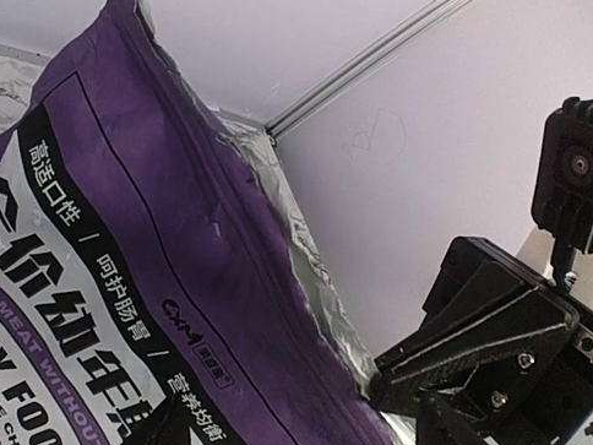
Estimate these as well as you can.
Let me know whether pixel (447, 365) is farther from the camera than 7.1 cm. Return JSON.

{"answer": true}

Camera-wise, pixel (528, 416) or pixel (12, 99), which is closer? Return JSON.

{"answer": "pixel (528, 416)"}

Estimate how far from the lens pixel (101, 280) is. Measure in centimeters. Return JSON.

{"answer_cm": 15.1}

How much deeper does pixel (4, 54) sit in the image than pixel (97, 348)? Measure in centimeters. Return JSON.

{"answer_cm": 24.6}

